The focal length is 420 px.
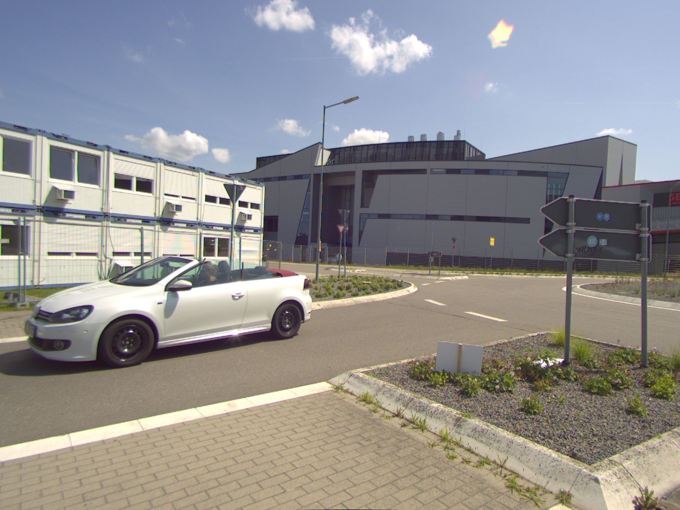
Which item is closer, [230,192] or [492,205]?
[230,192]

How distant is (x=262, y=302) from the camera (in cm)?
679

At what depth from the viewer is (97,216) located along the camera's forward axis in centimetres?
1755

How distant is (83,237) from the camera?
17.1 metres

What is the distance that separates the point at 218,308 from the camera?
6.24 meters

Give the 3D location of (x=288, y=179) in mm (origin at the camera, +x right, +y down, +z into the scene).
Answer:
(-8435, -11944, 69398)

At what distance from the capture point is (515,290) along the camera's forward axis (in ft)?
54.9

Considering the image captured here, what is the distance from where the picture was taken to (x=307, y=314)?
24.6 feet

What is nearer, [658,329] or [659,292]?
[658,329]

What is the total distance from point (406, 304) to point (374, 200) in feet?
164

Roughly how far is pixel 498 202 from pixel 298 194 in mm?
30793

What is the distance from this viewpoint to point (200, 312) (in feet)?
19.9

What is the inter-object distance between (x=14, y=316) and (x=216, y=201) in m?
15.7

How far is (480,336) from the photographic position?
735 cm

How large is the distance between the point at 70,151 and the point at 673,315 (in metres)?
20.7

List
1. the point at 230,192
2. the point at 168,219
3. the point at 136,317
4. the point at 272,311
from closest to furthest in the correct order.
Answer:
1. the point at 136,317
2. the point at 272,311
3. the point at 230,192
4. the point at 168,219

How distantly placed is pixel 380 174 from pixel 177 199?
42603mm

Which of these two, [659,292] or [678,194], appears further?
[678,194]

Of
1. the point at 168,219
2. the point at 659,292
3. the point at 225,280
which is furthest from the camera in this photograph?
the point at 168,219

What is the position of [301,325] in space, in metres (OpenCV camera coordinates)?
(-0.70, 1.24, 7.67)

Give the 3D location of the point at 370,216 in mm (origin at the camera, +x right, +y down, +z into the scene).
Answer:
(4536, -5351, 60763)

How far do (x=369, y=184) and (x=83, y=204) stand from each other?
55.2 metres

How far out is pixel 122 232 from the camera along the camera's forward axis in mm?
18518
